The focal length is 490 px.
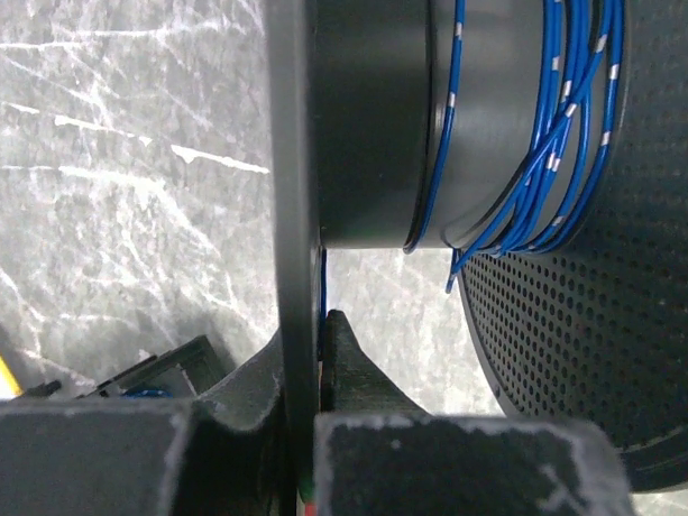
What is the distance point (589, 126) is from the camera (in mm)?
103

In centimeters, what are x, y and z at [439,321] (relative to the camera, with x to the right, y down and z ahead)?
(6.6, 4.4, 33.7)

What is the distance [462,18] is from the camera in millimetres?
96

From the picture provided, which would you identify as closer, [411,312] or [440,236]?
[440,236]

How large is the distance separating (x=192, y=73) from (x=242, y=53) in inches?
1.70

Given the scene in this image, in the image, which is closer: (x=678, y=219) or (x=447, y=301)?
(x=678, y=219)

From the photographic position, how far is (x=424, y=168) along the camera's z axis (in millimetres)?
106

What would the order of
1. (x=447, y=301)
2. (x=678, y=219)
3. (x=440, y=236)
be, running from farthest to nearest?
(x=447, y=301), (x=440, y=236), (x=678, y=219)

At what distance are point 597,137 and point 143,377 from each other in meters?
0.320

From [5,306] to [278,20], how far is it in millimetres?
513

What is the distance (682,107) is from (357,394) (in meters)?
0.079

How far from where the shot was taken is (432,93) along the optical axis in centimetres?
10.0

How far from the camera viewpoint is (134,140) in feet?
1.240

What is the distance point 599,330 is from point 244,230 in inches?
11.34

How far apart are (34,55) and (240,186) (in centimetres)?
21.0

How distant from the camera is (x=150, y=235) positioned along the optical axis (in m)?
0.390

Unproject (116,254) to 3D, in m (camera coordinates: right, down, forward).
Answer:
(-0.190, -0.003, 0.403)

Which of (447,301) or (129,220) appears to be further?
(129,220)

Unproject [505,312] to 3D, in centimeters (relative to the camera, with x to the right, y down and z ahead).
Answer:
(5.5, 1.8, 16.3)

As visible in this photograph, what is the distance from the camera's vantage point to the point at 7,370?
437 mm

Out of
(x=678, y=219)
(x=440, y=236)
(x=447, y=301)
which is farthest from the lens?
(x=447, y=301)

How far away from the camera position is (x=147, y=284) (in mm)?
400

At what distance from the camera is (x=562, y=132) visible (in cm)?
10.1
